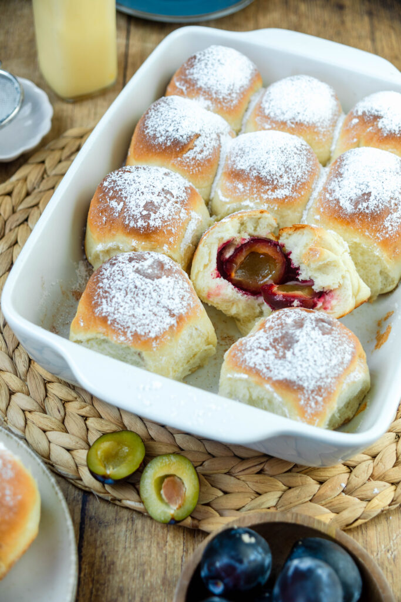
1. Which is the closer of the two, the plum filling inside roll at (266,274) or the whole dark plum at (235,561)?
the whole dark plum
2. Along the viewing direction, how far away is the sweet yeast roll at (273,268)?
about 0.511 m
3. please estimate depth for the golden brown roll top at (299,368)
about 0.452 m
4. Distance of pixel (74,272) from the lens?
about 0.539 m
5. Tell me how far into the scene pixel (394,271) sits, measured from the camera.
about 0.523 m
